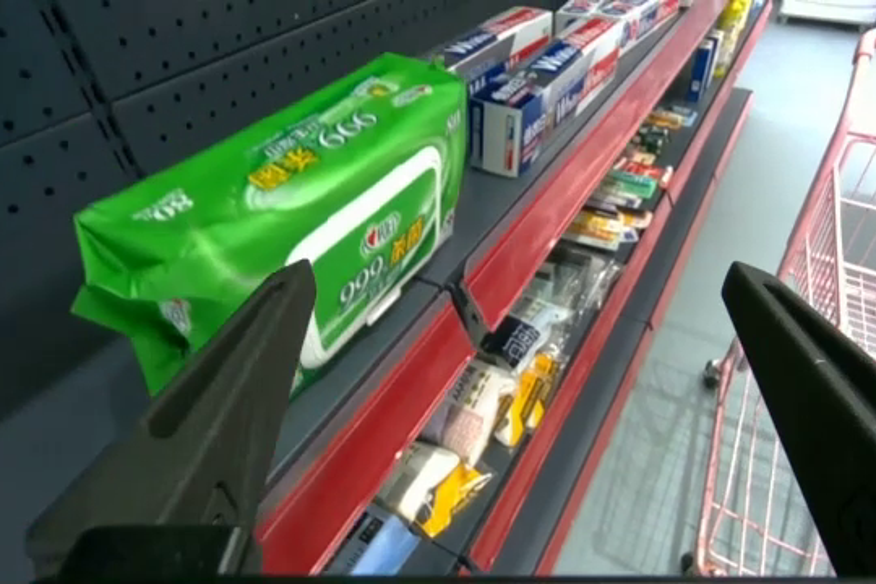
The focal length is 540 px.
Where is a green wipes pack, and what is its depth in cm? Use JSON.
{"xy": [326, 187], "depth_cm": 21.9}
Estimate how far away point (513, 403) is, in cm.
69.6
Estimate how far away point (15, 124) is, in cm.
36.5
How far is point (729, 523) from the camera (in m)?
1.084
